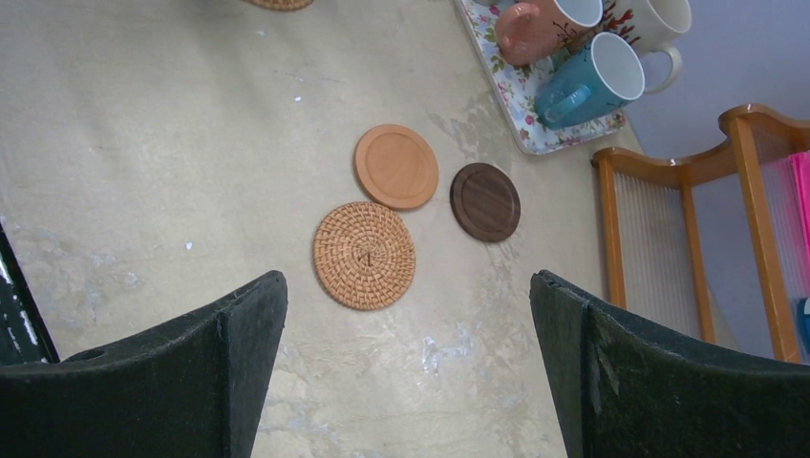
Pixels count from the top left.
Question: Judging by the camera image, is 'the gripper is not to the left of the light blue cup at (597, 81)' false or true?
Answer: false

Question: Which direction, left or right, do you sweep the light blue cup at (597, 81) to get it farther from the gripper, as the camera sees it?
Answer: right

